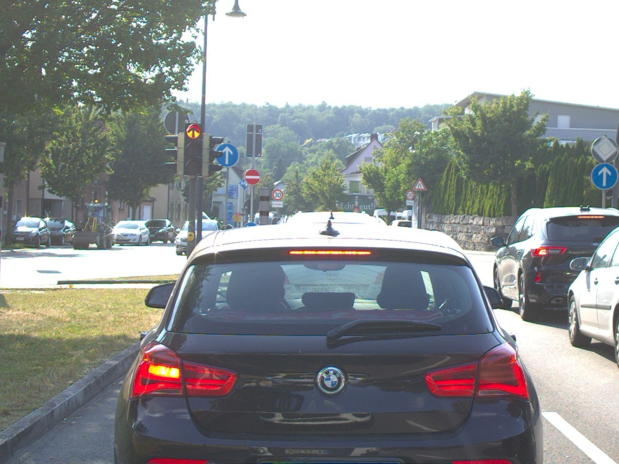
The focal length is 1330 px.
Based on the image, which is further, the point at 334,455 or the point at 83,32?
the point at 83,32

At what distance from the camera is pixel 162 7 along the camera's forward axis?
1634cm

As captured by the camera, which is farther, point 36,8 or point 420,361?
point 36,8

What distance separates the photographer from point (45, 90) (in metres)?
15.6

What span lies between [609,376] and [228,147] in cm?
2082

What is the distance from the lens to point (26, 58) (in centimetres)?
1908

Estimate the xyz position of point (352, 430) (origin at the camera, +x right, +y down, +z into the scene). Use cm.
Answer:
(16, 72, 485)

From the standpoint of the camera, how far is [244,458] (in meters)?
4.89

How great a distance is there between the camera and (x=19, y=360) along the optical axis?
12.4m

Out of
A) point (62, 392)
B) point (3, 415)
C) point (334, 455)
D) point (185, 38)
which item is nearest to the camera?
point (334, 455)

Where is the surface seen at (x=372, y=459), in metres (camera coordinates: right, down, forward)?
(0.23, 0.82, 4.81)

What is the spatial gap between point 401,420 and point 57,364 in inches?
300

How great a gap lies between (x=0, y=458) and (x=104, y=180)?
73.1m

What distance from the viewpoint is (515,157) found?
61359 millimetres

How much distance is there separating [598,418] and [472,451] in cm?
536

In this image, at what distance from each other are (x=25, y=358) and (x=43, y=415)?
3.52 meters

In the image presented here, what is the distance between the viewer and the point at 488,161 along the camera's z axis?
61422mm

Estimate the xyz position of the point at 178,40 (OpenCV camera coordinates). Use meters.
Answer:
(-1.89, -2.75, 19.10)

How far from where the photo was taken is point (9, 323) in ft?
54.2

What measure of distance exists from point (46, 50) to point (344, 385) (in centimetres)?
1146

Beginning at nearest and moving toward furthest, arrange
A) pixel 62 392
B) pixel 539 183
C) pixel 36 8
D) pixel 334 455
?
pixel 334 455, pixel 62 392, pixel 36 8, pixel 539 183

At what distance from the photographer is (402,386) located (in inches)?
191

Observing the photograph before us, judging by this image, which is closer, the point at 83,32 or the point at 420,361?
the point at 420,361
